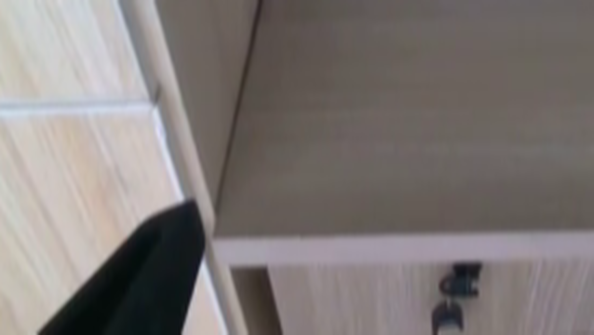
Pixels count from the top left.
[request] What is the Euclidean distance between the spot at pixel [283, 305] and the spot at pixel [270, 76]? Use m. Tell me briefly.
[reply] I'd say 0.196 metres.
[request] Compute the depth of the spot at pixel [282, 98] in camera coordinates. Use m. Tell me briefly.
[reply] 0.600 metres from the camera.
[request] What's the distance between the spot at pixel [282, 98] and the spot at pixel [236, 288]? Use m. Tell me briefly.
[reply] I get 0.162 metres.
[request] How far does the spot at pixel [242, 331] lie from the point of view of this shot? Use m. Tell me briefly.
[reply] It's about 0.579 metres away.
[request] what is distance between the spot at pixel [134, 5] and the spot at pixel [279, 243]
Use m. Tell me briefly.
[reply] Somewhere around 0.180 metres.
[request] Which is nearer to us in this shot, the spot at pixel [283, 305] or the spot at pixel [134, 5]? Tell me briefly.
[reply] Looks like the spot at pixel [134, 5].
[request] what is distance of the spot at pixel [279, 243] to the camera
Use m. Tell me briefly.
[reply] It's about 0.490 metres away.
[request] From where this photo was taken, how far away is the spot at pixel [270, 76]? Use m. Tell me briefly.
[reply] 0.622 metres from the camera.
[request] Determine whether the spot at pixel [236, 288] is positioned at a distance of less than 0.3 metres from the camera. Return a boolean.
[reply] False
